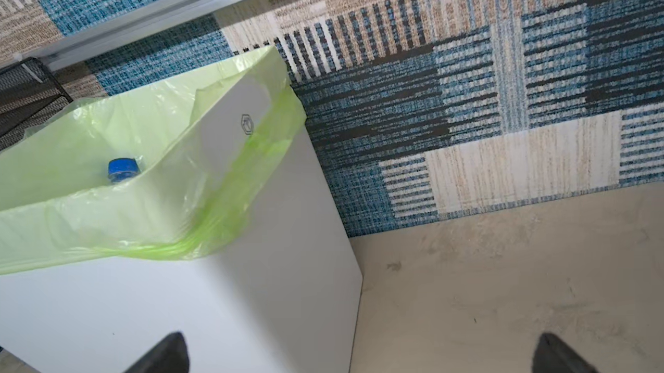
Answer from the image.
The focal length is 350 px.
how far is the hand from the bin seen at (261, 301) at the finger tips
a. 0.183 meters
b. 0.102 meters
a.
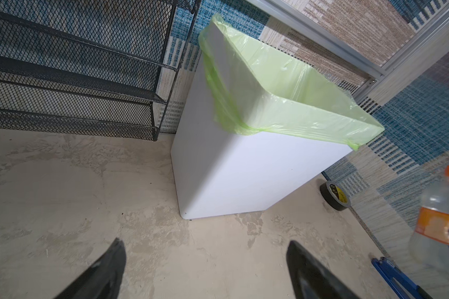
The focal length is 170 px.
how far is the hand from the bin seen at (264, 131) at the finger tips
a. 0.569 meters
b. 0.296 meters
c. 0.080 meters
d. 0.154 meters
d.
